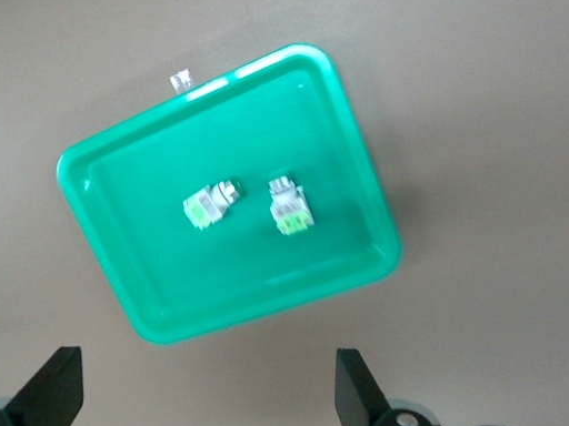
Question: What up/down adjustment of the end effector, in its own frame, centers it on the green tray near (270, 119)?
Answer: up 11.8 cm

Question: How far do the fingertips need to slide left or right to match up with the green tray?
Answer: right 4.5 cm

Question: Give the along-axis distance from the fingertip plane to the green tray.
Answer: 31.7 cm

